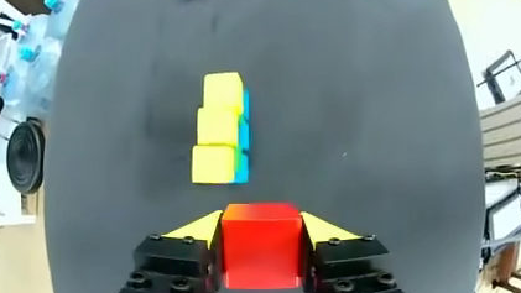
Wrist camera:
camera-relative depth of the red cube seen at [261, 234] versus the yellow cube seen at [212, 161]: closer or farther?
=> closer
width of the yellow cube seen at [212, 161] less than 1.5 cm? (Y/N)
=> N
